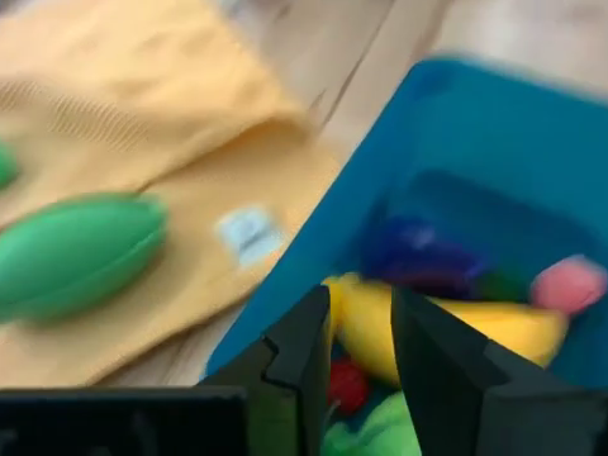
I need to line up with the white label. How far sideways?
left by 0.050 m
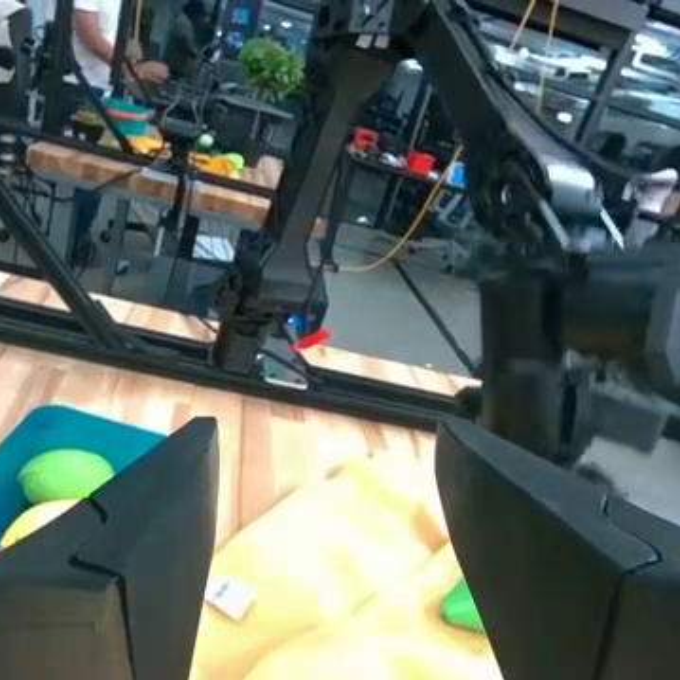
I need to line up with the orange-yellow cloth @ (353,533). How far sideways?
right by 0.045 m
